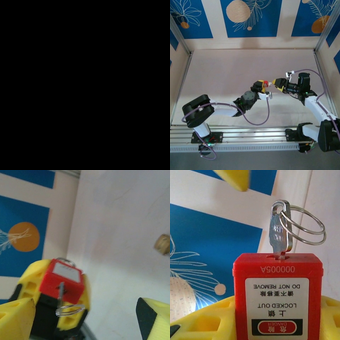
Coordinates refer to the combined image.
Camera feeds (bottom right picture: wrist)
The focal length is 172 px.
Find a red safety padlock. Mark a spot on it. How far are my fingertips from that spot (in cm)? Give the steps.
Where the fingertips would meet: at (278, 306), depth ≈ 9.4 cm
Red safety padlock: at (278, 299), depth ≈ 7.2 cm
Ahead = object depth - fingertip depth = 7.2 - 9.4 = -2.2 cm
Right of the fingertips ≈ -0.1 cm
Down from the fingertips ≈ -1.1 cm
Straight-line distance = sqrt(ahead^2 + right^2 + down^2) = sqrt((-2.2)^2 + (-0.1)^2 + (-1.1)^2) = 2.5 cm
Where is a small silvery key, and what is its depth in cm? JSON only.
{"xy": [278, 231], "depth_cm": 7.9}
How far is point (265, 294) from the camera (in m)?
0.072
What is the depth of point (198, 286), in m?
0.532
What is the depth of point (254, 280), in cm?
7.1
